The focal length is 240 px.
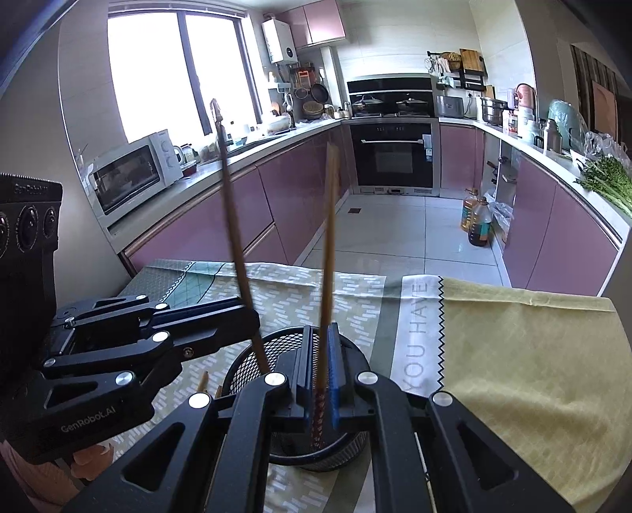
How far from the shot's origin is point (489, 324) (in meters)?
0.216

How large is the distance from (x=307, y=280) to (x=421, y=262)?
4.264 feet

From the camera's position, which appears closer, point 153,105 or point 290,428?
point 290,428

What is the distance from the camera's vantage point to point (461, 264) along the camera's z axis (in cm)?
134.7

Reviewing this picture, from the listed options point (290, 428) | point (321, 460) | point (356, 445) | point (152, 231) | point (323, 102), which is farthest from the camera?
point (323, 102)

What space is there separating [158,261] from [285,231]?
0.919m

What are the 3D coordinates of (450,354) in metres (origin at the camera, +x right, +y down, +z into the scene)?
(0.134, 0.082, 0.208)

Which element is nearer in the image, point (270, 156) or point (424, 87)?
point (270, 156)

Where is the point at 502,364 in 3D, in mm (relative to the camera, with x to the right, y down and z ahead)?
(186, 93, 179)

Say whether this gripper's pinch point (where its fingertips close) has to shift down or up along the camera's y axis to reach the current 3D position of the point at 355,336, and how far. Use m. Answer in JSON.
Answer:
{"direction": "down", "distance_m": 0.032}

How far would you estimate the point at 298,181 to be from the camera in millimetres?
1442

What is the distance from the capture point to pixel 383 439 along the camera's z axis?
5.2 centimetres

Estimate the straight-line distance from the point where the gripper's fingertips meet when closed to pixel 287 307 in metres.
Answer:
0.183

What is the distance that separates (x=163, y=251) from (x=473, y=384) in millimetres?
810

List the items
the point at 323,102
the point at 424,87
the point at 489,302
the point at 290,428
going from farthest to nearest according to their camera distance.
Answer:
the point at 323,102 > the point at 424,87 > the point at 489,302 > the point at 290,428

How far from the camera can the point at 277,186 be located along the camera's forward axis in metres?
1.239

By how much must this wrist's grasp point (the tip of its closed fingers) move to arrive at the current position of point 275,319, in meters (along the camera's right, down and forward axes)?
(-0.052, 0.021, 0.161)

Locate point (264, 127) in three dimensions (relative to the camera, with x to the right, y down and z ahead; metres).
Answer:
(-0.460, -1.253, 1.783)

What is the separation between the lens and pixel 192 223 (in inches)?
29.60

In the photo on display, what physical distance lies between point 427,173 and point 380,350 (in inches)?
88.93

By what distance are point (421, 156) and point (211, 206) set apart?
1.921 meters

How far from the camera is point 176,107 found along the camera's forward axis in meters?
1.146

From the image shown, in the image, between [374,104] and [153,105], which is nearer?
[153,105]

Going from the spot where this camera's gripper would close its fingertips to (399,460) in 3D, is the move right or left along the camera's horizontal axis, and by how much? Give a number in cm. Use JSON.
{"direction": "right", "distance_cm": 1.9}

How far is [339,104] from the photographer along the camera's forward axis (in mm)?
2242

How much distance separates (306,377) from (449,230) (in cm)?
190.7

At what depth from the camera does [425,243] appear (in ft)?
5.219
